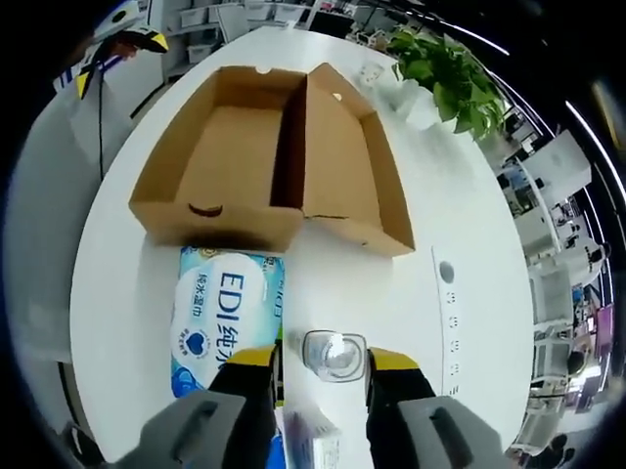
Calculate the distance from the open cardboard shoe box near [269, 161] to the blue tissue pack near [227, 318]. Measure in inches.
About 8.7in.
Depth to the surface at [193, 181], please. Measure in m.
Close to 0.221m.
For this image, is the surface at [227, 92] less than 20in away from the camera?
Yep
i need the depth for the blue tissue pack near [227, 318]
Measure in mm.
About 134mm.
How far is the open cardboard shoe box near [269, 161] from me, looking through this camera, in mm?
It's about 268mm away.
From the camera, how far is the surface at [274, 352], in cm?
9.3cm.
